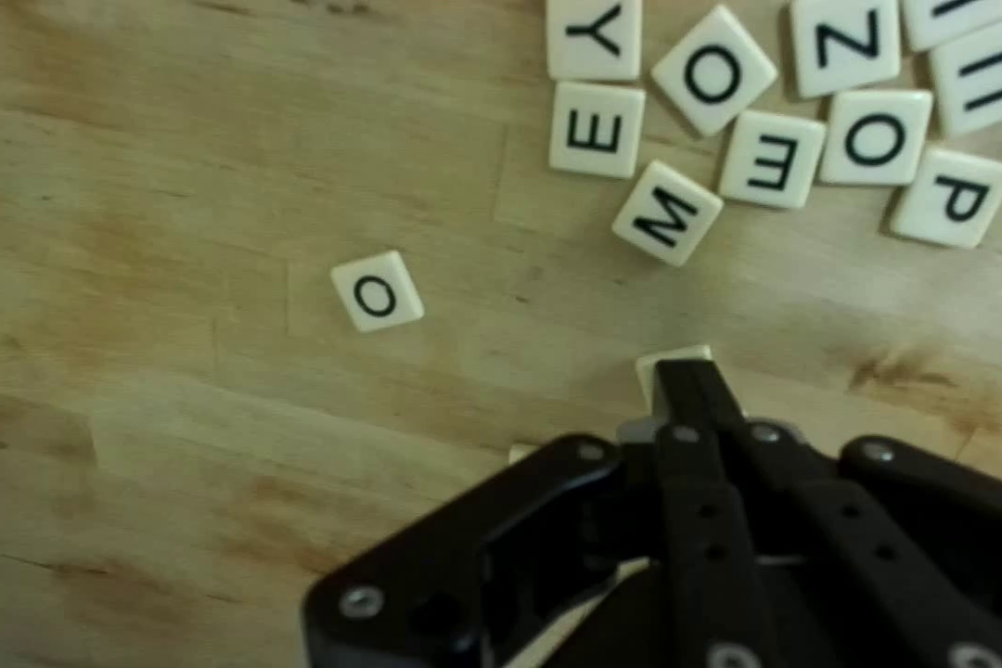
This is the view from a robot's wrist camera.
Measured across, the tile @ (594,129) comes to 0.8 in.
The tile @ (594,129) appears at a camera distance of 5.7 in.
